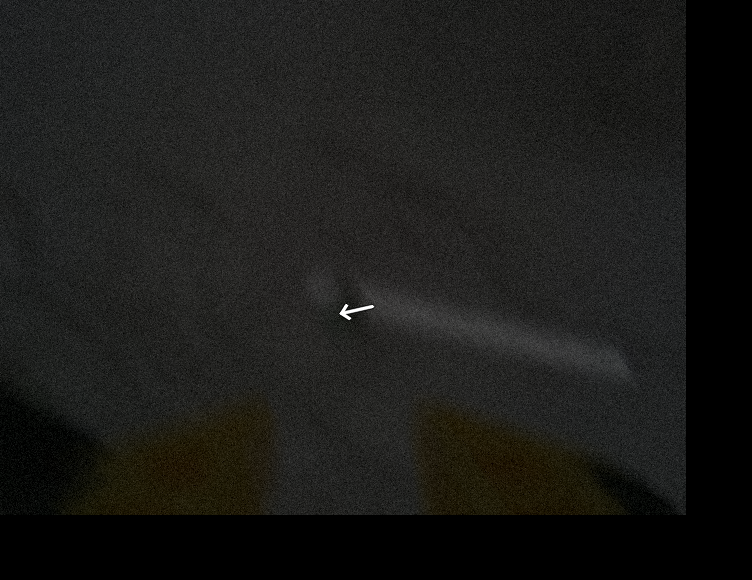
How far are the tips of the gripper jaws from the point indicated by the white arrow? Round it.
11 centimetres
